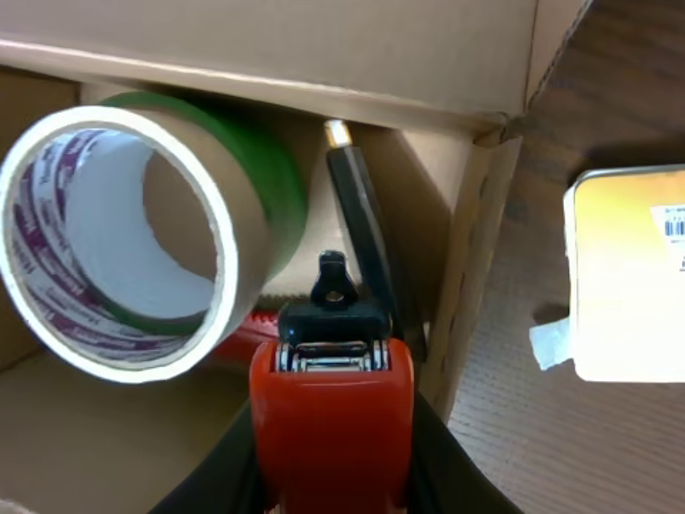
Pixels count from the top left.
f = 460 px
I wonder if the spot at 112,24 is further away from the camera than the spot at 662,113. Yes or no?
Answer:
no
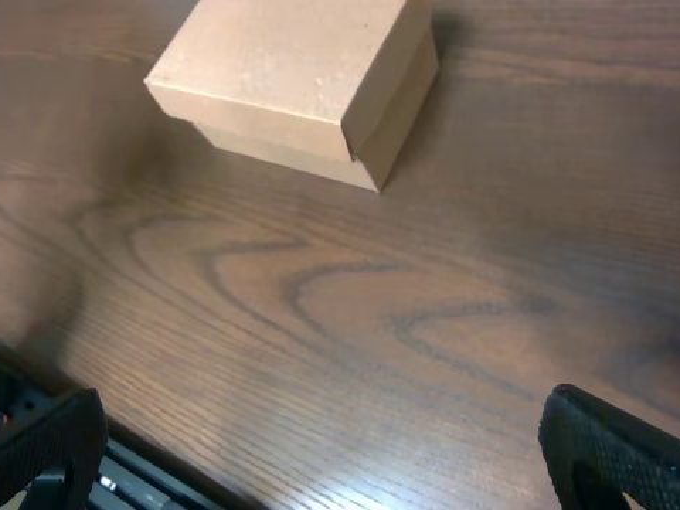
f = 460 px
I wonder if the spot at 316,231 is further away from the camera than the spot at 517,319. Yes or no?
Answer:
yes
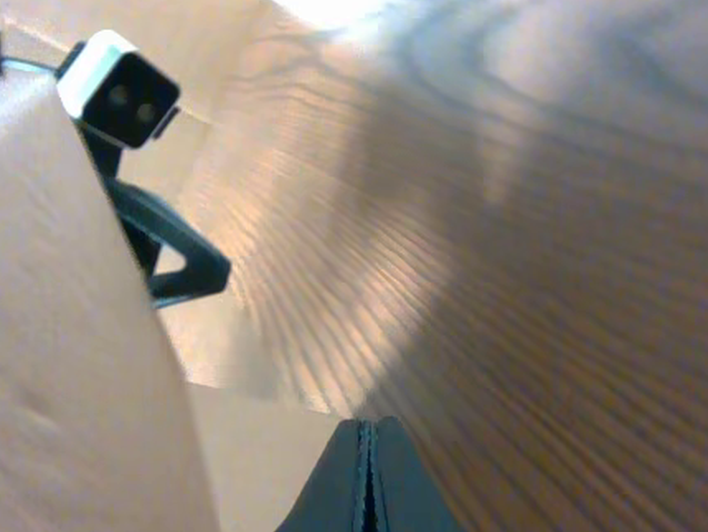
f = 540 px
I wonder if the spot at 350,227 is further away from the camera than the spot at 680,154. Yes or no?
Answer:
yes
